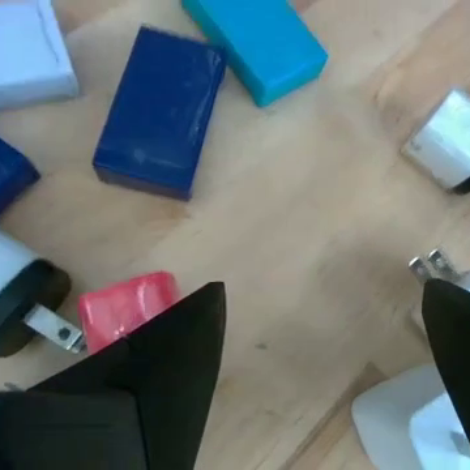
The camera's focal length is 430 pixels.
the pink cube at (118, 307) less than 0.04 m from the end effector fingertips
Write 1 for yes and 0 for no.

0

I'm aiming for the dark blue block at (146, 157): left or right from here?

left

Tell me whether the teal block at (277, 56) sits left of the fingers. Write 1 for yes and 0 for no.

1

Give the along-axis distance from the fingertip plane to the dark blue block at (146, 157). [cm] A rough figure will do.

5

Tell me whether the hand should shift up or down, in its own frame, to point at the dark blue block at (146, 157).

up

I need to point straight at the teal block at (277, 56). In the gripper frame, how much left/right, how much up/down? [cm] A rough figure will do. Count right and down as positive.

[-2, -6]

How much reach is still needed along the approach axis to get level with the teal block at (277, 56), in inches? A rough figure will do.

4

